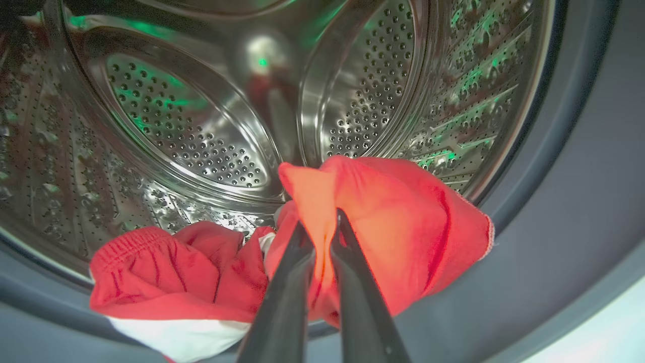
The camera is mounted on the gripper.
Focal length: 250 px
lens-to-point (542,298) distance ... 0.13 metres
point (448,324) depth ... 0.16 metres
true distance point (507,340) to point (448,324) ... 0.03 metres
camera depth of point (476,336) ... 0.14 metres
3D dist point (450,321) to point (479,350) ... 0.02 metres
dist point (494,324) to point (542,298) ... 0.03 metres
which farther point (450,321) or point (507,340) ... point (450,321)
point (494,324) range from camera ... 0.14 metres
